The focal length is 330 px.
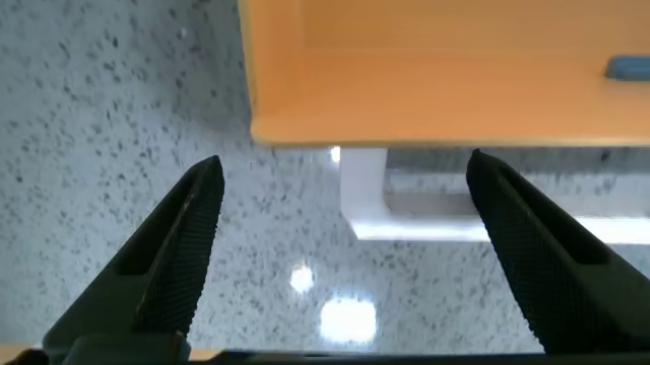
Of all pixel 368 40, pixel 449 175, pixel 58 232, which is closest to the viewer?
pixel 368 40

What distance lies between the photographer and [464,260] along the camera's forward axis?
173mm

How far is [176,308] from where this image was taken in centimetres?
7.9

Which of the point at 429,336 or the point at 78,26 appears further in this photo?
the point at 429,336

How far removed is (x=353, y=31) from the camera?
114 millimetres

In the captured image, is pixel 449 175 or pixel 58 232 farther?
pixel 58 232

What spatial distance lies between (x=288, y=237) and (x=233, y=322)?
85mm

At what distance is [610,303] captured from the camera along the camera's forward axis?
0.062 m

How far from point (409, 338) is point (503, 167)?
0.507 feet

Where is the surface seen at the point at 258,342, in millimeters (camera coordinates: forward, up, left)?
(221, -109, 41)

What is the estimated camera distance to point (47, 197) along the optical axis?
16.0 centimetres

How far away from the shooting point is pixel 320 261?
0.581 feet

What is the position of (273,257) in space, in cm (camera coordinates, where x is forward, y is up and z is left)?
(17.7, -4.1, 2.4)

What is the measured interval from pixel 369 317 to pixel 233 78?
160mm

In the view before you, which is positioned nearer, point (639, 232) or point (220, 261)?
point (639, 232)

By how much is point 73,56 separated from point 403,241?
0.163 meters

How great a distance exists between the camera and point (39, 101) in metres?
0.133

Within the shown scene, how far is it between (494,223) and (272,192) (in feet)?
0.304

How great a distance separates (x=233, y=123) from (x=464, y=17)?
94mm

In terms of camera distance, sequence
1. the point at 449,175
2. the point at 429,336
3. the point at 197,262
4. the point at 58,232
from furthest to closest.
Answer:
1. the point at 429,336
2. the point at 58,232
3. the point at 449,175
4. the point at 197,262

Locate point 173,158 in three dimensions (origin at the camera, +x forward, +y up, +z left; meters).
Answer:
(0.145, 0.010, 0.065)

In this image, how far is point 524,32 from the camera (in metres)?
0.112

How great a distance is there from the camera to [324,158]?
0.143 m
